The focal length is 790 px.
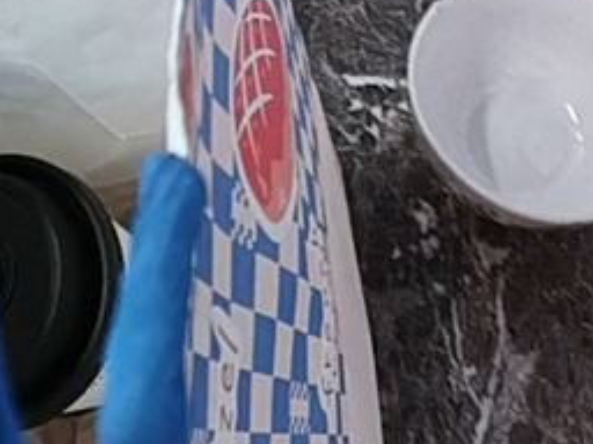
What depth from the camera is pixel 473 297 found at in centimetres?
35.5

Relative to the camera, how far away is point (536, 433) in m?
0.336

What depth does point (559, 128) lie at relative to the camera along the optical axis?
36.2cm

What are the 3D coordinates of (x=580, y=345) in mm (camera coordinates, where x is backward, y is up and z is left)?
(-347, -55, -131)

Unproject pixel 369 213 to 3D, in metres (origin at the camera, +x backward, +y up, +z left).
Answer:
(-0.368, 0.004, -0.034)

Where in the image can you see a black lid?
[22, 285]

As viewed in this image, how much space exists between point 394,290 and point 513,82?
115mm

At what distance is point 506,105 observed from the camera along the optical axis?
37.0cm

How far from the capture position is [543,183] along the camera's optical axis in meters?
0.354

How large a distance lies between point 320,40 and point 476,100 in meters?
0.085

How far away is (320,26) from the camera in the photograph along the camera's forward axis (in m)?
0.399

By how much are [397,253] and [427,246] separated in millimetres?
14

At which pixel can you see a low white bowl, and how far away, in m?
[538,98], 0.367 m

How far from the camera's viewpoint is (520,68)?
366 mm

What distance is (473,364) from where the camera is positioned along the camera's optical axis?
34.6 centimetres
